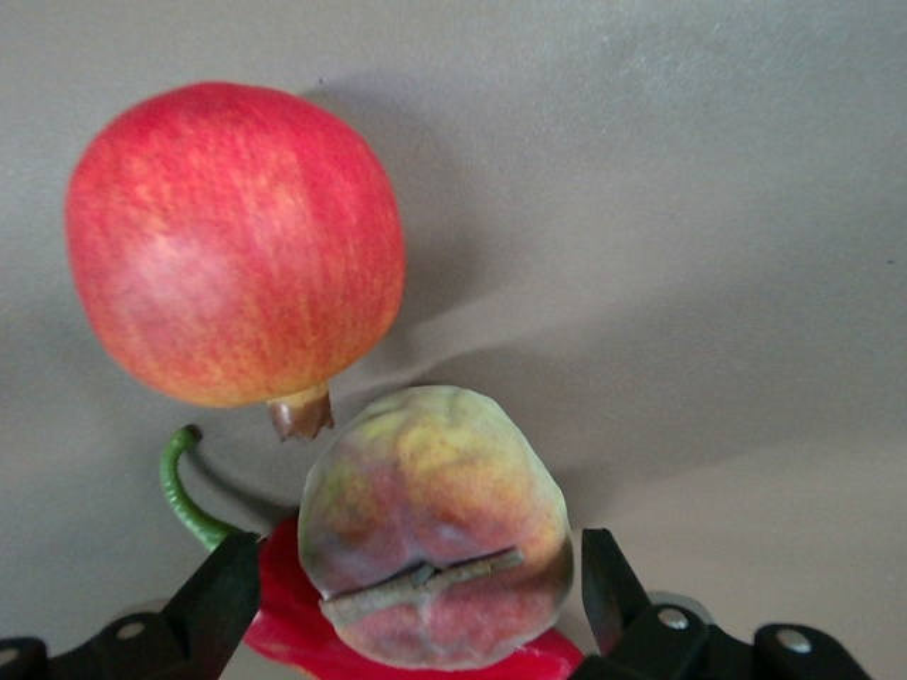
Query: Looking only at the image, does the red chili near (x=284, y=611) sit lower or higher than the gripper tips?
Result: In the image, the red chili near (x=284, y=611) appears lower than the gripper tips.
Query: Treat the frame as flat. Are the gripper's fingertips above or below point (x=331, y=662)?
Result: In the frame, the gripper's fingertips are above point (x=331, y=662).
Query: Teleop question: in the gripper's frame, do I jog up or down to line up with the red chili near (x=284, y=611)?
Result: The gripper should go down.
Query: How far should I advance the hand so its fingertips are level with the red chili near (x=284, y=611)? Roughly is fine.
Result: It's 1 cm.
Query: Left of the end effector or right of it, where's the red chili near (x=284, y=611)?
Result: Left.
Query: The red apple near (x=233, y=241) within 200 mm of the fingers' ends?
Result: Yes
